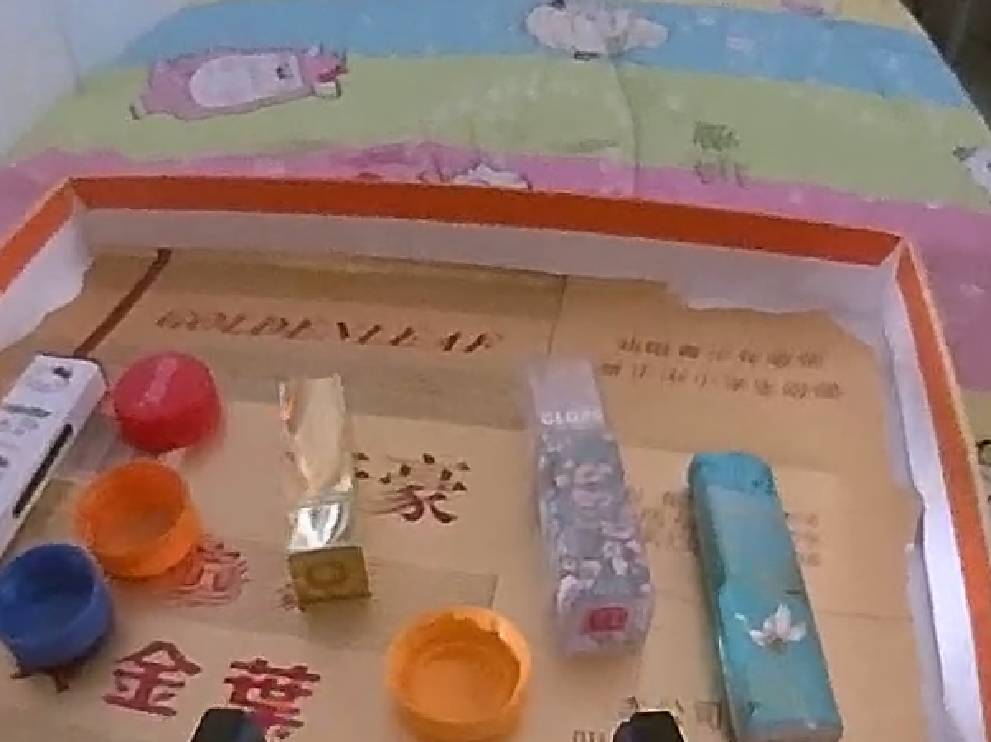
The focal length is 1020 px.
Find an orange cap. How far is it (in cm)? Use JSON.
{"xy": [457, 671], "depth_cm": 21.9}
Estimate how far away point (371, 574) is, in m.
0.246
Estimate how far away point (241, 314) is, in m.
0.332
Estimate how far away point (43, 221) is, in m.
0.339
